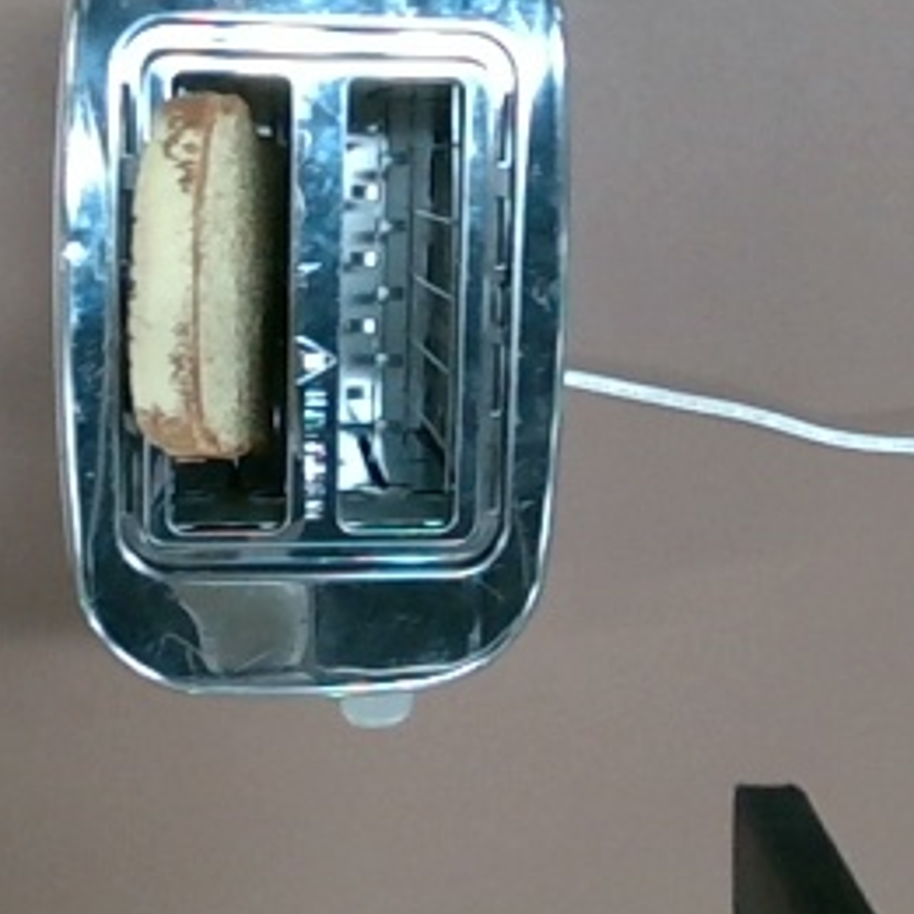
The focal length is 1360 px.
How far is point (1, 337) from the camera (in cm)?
57.5
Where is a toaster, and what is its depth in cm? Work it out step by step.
Location: (316, 1)
Edges: (54, 297), (565, 297)
Size in pixels = 565 - 54 = 511 px
Real size ≈ 15.5 cm
Distance from the camera = focal length · real size / size in pixels = 1360 · 15.5 / 511 = 41.3 cm
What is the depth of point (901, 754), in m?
0.65
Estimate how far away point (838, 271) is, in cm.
61.9
